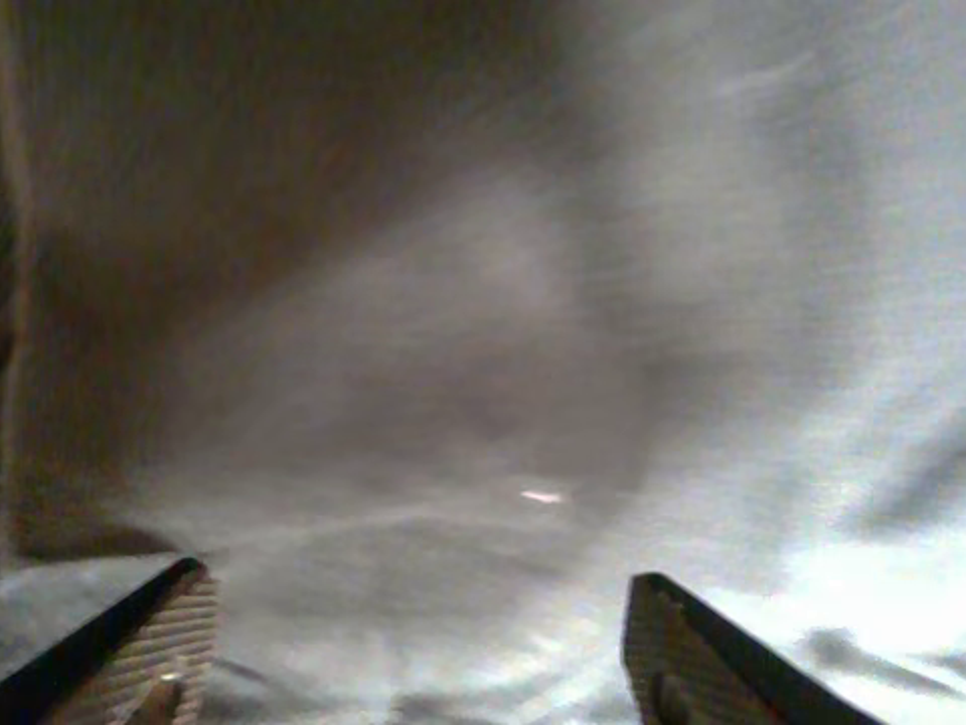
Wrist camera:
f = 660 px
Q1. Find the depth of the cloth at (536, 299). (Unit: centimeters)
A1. Somewhere near 9 centimeters.

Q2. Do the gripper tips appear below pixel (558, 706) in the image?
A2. No.

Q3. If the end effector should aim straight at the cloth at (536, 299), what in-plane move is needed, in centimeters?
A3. Adjust 2 centimeters right and 4 centimeters up.

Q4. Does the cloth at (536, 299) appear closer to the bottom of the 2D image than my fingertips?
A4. No.

